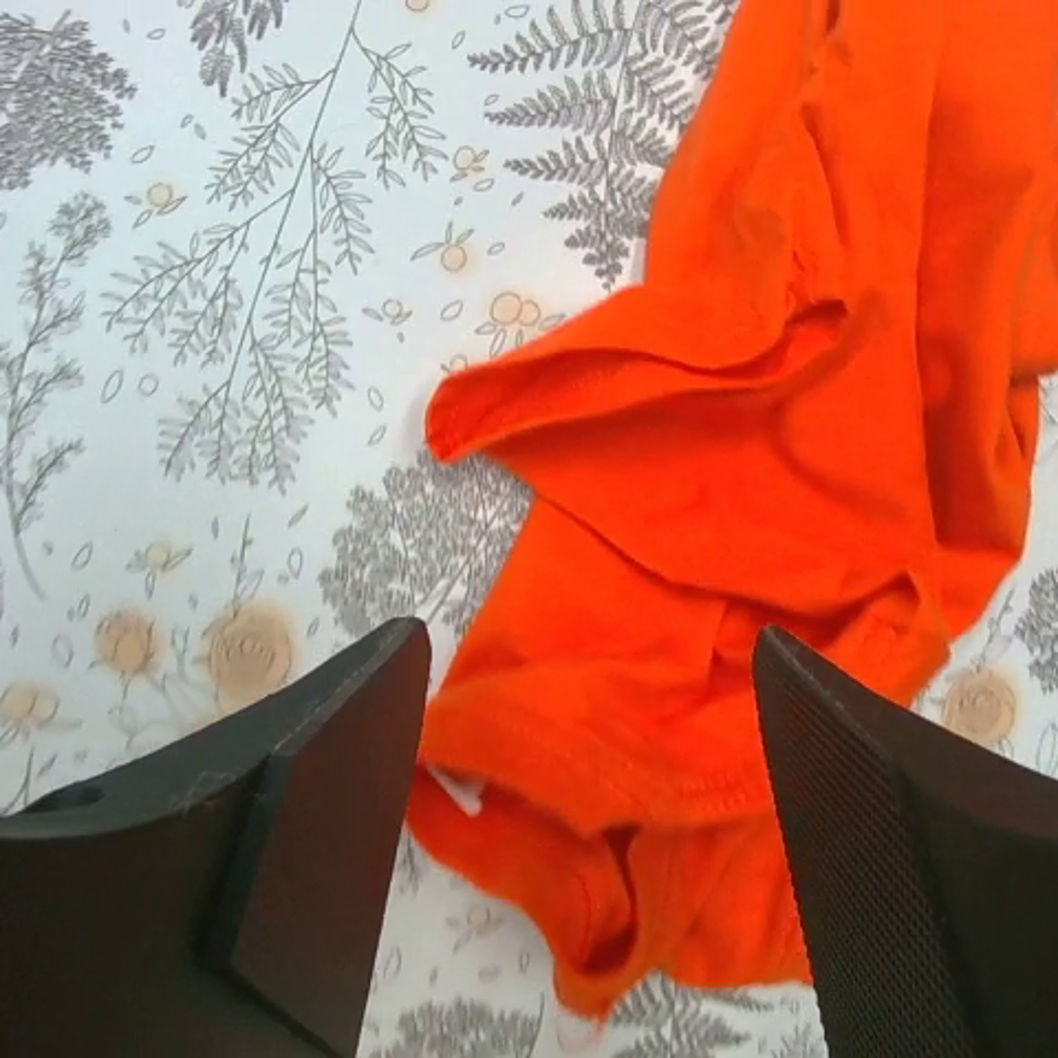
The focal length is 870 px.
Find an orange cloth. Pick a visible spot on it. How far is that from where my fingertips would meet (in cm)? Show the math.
Where the fingertips would meet: at (583, 641), depth ≈ 14.9 cm
Orange cloth: at (781, 435), depth ≈ 27.0 cm
Ahead = object depth − fingertip depth = 27.0 − 14.9 = 12.1 cm
Right of the fingertips ≈ 6.1 cm
Down from the fingertips ≈ -5.0 cm
Total distance = √(ahead² + right² + down²) = √(12.1² + 6.1² + (-5.0)²) = 14.4 cm
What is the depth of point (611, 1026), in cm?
28.9
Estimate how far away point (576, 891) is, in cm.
23.8
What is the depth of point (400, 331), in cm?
28.5
